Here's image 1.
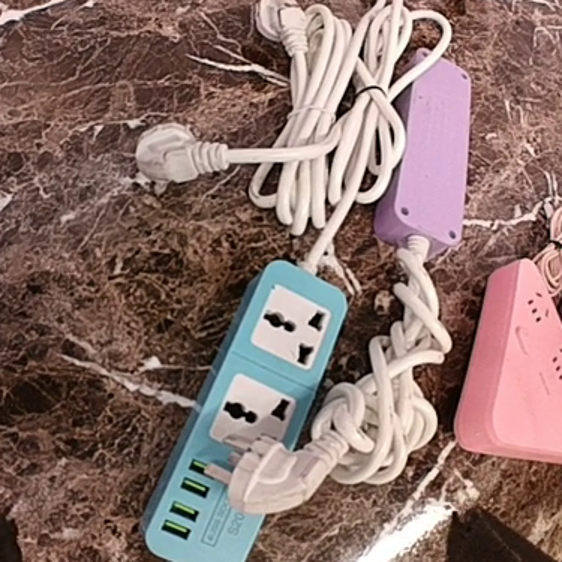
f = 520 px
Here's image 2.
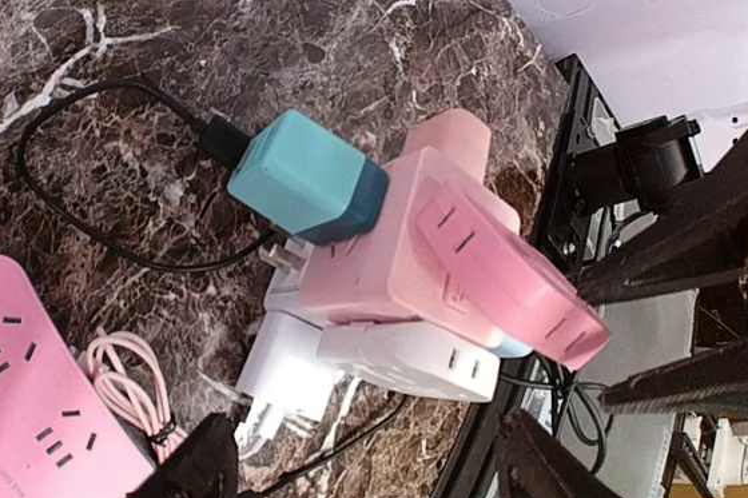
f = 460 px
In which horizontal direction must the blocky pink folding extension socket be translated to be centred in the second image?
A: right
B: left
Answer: A
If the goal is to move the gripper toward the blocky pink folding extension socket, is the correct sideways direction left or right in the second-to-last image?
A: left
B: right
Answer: B
